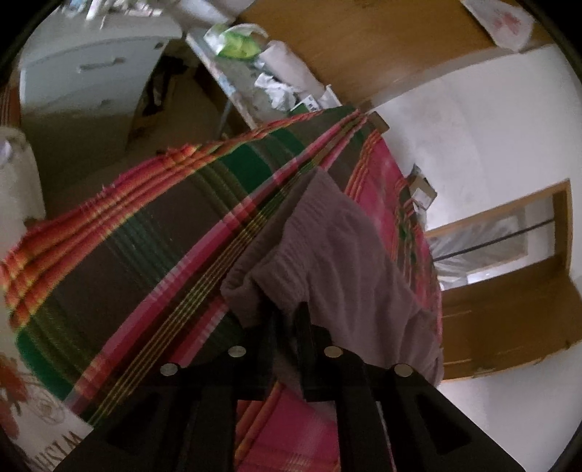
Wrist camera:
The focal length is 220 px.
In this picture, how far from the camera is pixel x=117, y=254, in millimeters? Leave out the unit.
85
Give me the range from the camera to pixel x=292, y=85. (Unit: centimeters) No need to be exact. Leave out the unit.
48
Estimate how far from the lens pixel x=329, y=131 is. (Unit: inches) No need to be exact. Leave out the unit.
12
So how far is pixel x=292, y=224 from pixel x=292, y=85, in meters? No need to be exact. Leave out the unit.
0.53
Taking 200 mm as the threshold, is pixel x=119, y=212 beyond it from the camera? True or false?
false
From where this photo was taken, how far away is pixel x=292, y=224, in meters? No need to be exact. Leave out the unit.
0.15
